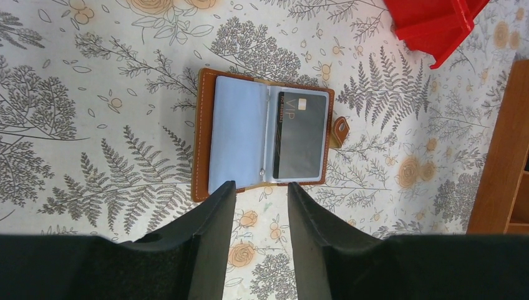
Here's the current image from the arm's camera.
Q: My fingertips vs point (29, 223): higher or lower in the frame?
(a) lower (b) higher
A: b
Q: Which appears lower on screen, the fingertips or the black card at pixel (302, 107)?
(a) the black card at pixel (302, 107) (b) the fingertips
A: b
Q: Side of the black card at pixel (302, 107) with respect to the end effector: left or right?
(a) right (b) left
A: a
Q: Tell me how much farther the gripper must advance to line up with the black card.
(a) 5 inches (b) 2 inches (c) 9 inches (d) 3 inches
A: a
